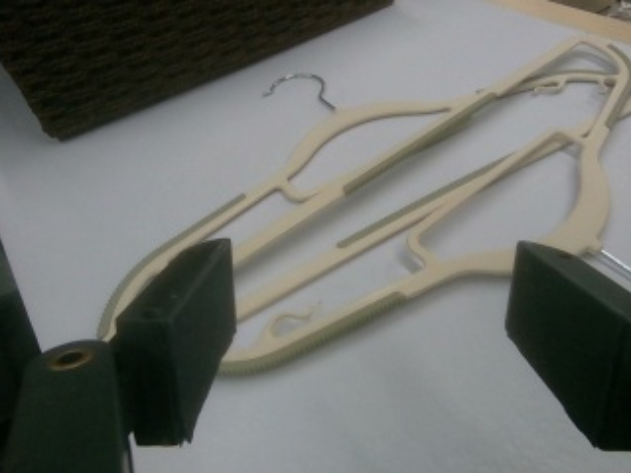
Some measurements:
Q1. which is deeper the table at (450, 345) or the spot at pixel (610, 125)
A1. The spot at pixel (610, 125)

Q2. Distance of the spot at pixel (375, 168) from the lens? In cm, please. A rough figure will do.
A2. 28 cm

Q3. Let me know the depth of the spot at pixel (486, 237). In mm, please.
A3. 244 mm

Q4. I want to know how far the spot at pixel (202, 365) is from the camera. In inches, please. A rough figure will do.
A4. 3 in

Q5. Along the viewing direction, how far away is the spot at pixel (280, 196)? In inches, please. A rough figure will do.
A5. 11 in

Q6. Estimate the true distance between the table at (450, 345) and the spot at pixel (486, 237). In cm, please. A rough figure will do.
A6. 7 cm

